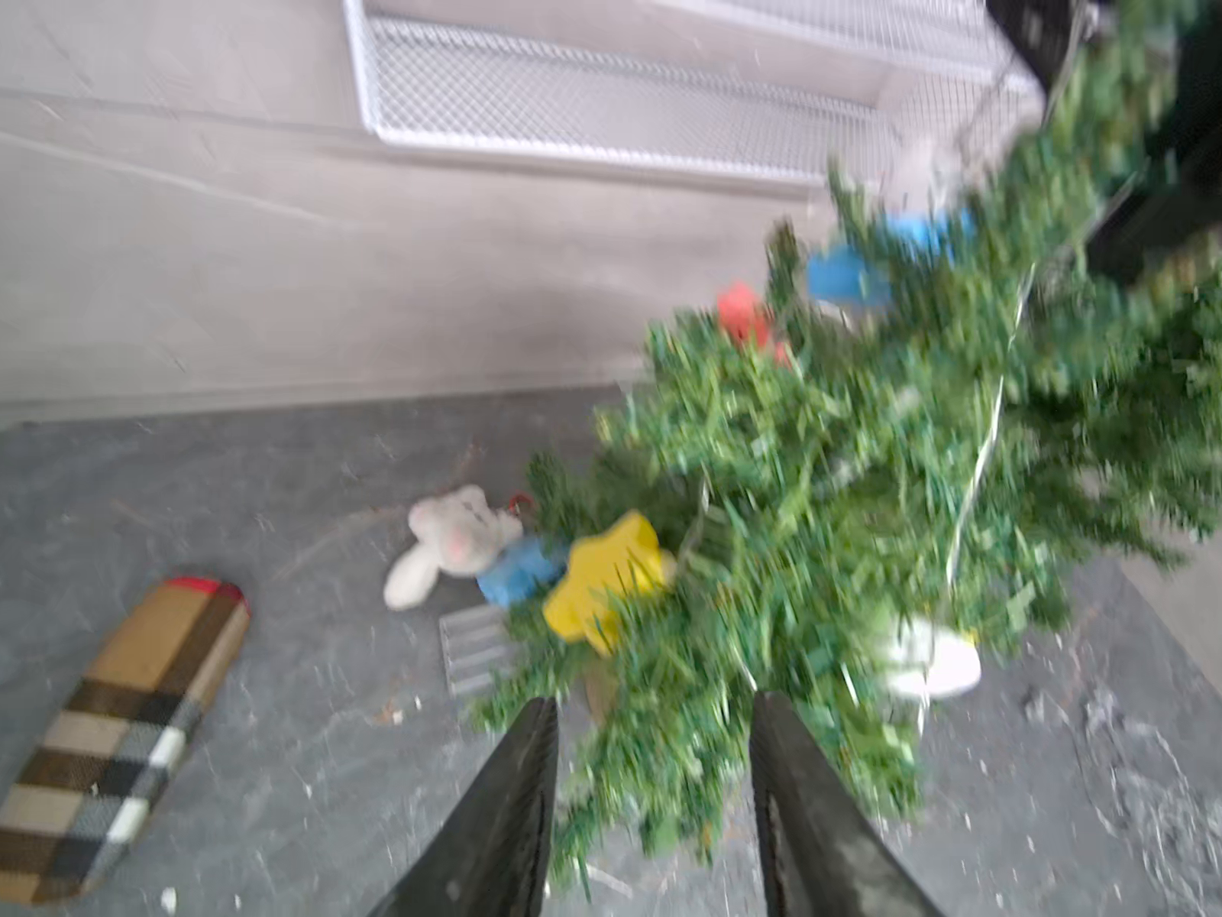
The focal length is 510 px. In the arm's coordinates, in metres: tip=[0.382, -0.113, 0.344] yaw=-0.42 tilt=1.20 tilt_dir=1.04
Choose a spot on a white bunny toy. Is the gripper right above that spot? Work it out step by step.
White bunny toy: at (450, 543)
Going straight down, the gripper lands at: (529, 861)
Gap right in the image ≈ -0.091 m
Gap up in the image ≈ 0.179 m
Image right, in the arm's axes = (cos(yaw), sin(yaw)) = (cos(-0.42), sin(-0.42)) = (0.913, -0.408)
Image up, in the arm's axes = (-sin(yaw), cos(yaw)) = (0.408, 0.913)
Move = gap right × image right + gap up × image up = -0.091 × (0.913, -0.408) + 0.179 × (0.408, 0.913) = (-0.010, 0.201) m
New position = tip + move = (0.382, -0.113) + (-0.010, 0.201) = (0.372, 0.088) m
Distance to move = √((-0.010)² + 0.201²) = 0.201 m
Lined up (within 0.02 m)? 0.201 ≥ 0.02, so no
